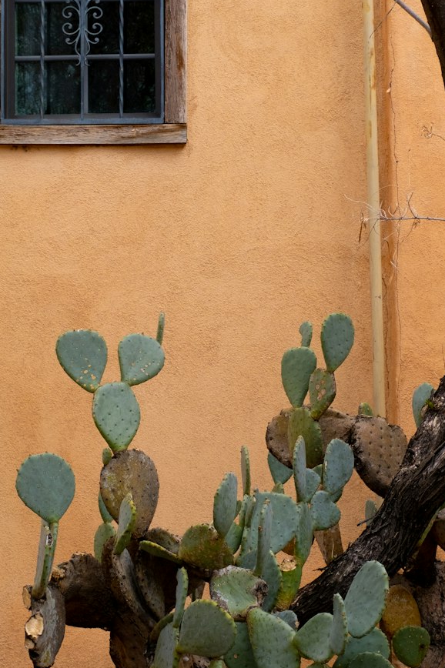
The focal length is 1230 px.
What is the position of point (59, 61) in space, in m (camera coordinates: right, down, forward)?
(-0.79, -1.32, 5.88)

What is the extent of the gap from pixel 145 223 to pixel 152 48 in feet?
2.96

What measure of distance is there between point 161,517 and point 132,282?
107 centimetres

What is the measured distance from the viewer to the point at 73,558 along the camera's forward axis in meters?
3.52

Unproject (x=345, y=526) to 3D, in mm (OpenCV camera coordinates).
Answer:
(546, 857, 5478)

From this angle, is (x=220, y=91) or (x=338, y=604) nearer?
(x=338, y=604)

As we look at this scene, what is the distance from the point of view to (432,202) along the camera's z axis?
5.36 meters

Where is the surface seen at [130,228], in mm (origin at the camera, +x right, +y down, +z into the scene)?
(-421, -485, 5595)

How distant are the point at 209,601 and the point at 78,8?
3.72 m

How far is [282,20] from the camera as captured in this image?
570cm

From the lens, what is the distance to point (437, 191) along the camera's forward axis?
5369 mm

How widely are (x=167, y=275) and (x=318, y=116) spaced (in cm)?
102

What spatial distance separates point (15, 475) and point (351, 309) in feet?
5.54

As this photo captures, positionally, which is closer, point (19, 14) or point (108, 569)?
point (108, 569)

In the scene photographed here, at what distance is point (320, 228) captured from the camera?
5.60m

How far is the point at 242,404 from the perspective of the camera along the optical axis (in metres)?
5.50

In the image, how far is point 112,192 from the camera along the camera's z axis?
5614 mm

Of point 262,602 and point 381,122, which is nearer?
point 262,602

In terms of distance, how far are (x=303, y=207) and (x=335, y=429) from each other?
168 cm

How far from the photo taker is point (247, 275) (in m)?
5.57

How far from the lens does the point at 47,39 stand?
5900 millimetres
